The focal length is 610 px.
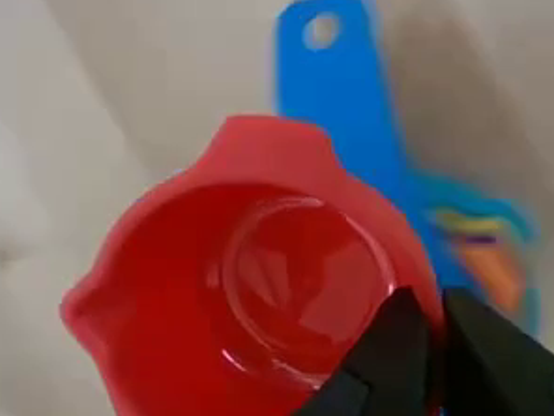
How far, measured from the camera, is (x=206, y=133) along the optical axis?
0.251 meters

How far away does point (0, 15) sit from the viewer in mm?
269

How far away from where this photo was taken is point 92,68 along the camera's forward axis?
0.261 m

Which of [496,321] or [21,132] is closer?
[496,321]

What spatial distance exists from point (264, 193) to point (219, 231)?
0.042ft

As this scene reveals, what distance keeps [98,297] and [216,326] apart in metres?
0.025

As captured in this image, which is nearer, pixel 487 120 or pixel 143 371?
pixel 143 371

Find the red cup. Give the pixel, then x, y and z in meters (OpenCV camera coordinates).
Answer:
(246,310), at (-0.006, 0.022, 0.133)

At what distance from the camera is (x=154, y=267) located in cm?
12.4

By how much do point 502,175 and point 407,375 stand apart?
167mm

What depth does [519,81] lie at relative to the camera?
0.676 ft

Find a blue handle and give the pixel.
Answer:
(335, 75)

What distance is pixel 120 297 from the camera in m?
0.122

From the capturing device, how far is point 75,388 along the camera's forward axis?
30.6cm

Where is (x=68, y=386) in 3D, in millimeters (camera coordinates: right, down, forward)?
(-97, 85, 308)

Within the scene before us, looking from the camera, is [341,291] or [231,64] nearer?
[341,291]

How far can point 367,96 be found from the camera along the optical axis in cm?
16.4

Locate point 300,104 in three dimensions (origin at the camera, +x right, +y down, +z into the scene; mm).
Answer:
(7, -29, 171)

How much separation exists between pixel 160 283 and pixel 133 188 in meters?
0.149
